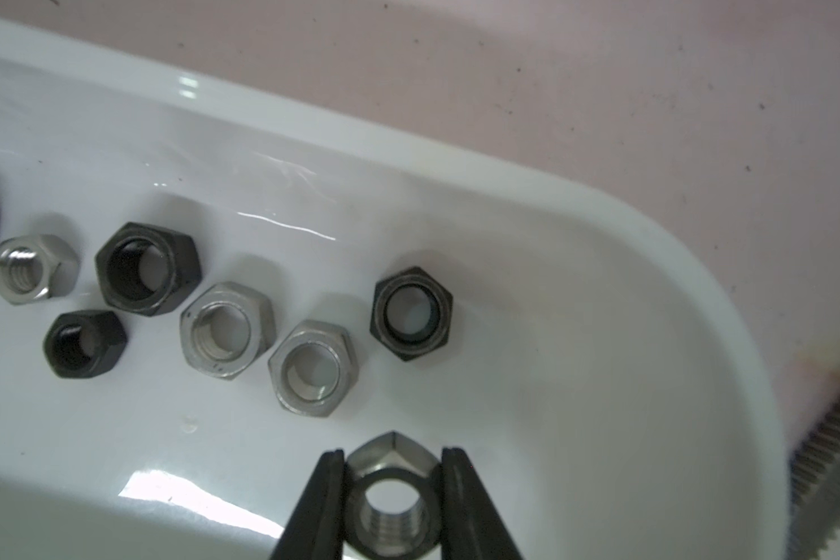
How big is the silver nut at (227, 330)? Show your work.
Real size ≈ 2.3 cm
Opposite edges: (199, 297), (253, 360)
Apparent size = √((253 - 199)² + (360 - 297)²) = 83 px
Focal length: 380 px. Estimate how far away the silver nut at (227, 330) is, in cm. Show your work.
Depth = focal length · real size / apparent size = 380 · 2.3 / 83 = 10.5 cm
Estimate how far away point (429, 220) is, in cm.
12.4
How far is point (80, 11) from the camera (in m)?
0.123
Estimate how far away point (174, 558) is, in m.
0.121
